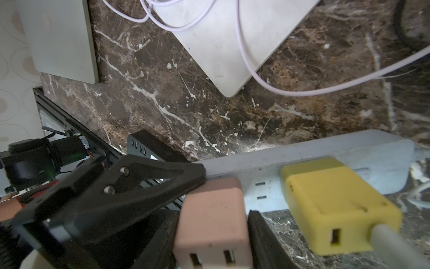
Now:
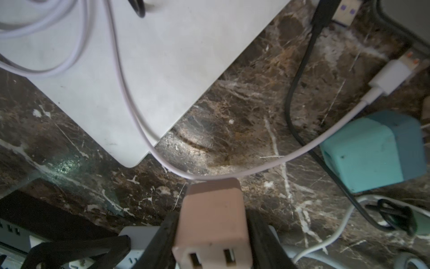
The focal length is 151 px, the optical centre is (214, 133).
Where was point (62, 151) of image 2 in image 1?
[178, 94]
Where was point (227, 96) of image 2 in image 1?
[325, 20]
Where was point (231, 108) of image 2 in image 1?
[328, 32]
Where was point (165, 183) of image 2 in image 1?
[252, 117]
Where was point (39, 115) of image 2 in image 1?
[170, 67]
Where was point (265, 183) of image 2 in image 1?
[362, 112]
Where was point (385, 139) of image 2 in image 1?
out of view
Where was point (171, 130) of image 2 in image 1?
[266, 63]
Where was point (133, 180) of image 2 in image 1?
[225, 116]
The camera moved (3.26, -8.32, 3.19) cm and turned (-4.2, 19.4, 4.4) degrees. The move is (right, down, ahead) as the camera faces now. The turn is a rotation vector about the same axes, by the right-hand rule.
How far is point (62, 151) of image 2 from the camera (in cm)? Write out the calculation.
Same point in image 1: (178, 94)
Lens distortion: small
Without the rotation = (178, 94) rotated by (4.2, -19.4, -4.4) degrees = (111, 80)
Shift in y = 80 - 151 = -71 px
Pixels from centre = 80 - 133 = -53 px
Depth = (focal length * move down - pixels from centre * move ahead) / shift = (151 * (-8.32) - (-53) * 3.19) / (-71) = (-1256.32 - (-169.07)) / (-71) = -1087.25 / (-71) = 15.3 cm
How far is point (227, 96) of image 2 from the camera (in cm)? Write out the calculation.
Same point in image 1: (325, 20)
Lens distortion: small, but non-square pixels can throw off triangulation
Depth ≈ 12.1 cm
